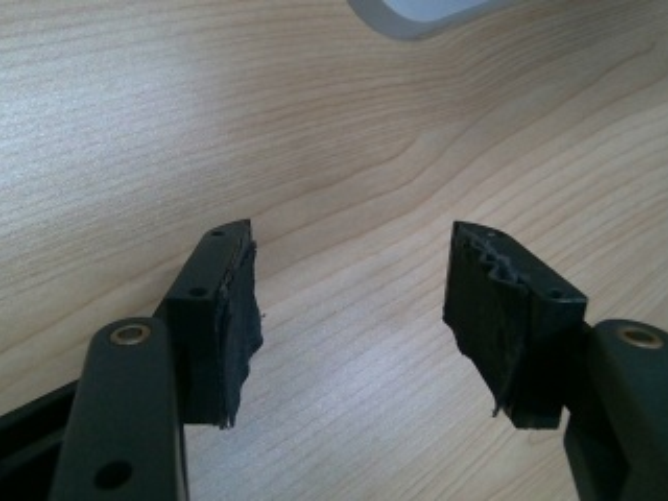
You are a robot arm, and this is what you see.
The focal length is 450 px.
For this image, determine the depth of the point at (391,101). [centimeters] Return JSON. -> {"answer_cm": 15.2}
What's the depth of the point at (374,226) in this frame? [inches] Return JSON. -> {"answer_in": 5.9}
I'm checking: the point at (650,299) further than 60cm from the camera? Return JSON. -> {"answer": false}
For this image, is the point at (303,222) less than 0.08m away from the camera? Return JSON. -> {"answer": false}
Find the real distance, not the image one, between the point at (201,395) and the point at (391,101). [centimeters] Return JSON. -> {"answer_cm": 11.4}
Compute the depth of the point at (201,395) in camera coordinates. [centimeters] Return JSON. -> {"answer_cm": 7.6}
